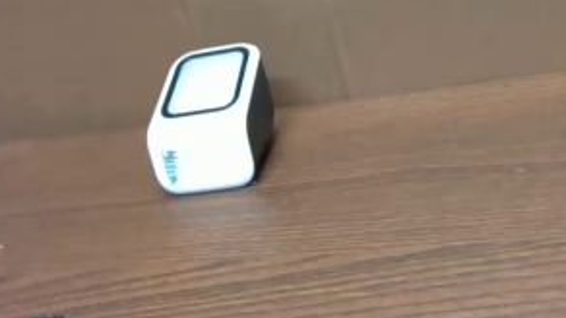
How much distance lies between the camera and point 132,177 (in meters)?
0.631

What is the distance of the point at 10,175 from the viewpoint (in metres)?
0.718

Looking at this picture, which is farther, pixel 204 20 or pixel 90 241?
pixel 204 20

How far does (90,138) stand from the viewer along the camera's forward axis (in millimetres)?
760

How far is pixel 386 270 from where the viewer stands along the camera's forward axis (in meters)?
0.402

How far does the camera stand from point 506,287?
14.04 inches

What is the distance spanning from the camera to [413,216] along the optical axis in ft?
1.460

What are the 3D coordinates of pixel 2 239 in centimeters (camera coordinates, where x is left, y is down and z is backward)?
(24.0, 6.9, -59.1)

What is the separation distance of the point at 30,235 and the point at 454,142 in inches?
14.70

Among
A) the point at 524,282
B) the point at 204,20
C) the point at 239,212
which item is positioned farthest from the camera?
the point at 204,20

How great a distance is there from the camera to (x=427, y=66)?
0.626 m

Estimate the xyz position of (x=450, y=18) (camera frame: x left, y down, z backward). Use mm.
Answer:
(-165, -138, -594)

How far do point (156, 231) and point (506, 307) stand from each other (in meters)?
0.291

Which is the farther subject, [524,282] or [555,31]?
[555,31]

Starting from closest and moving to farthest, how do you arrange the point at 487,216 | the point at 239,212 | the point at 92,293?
the point at 487,216
the point at 92,293
the point at 239,212

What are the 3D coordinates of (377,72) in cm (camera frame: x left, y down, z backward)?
(-10.0, -9.0, -64.6)

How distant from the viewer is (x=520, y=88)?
22.78 inches

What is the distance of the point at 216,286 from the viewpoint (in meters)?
0.440

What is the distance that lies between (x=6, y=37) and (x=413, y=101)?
474 mm

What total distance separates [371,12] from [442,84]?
0.343 feet

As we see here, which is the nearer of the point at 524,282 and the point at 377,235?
the point at 524,282

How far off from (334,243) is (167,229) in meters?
0.150

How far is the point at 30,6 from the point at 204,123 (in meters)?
0.317
